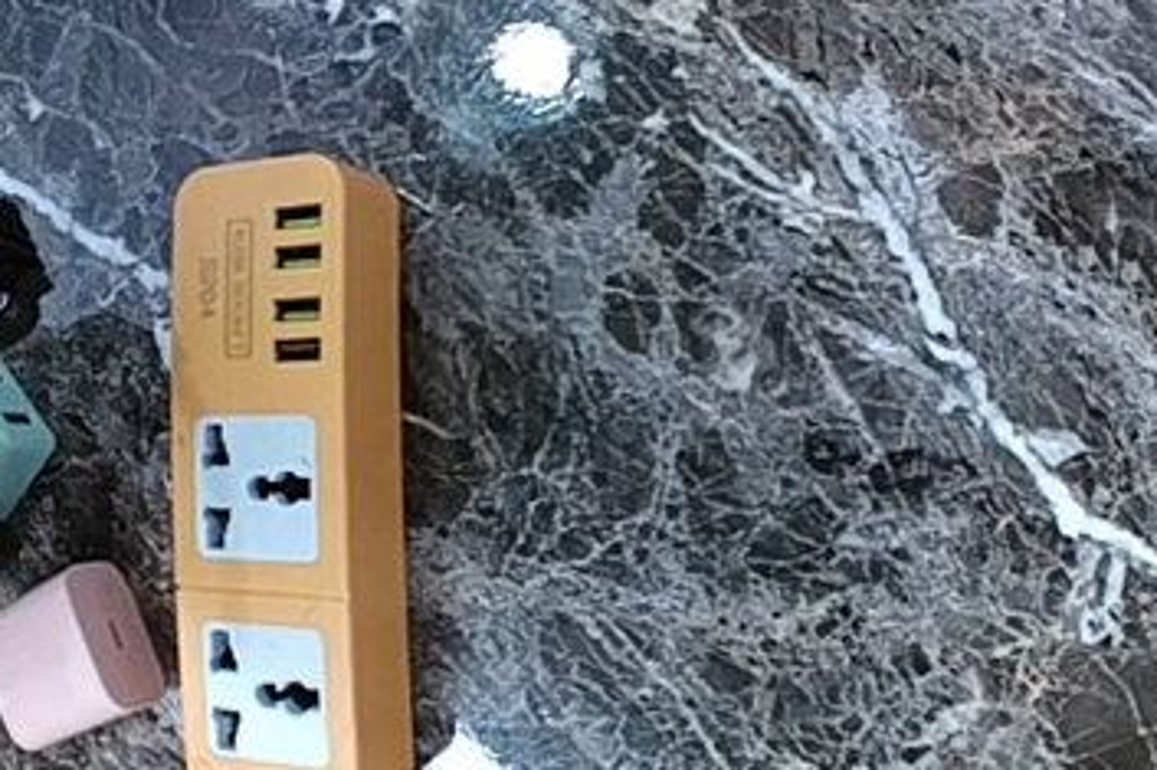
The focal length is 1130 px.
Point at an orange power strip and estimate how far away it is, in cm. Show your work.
Pixel: (283, 244)
Opposite edges: (176, 495), (403, 488)
Size in the image = sqrt((403 - 176)^2 + (495 - 488)^2) = 227 px
True size ≈ 5.6 cm
Distance from the camera = focal length * true size / size in the image = 1130 * 5.6 / 227 = 27.9 cm
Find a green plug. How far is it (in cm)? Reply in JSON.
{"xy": [8, 447], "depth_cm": 28.8}
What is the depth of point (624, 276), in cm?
26.8
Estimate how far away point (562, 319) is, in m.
0.270
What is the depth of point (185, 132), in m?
0.304
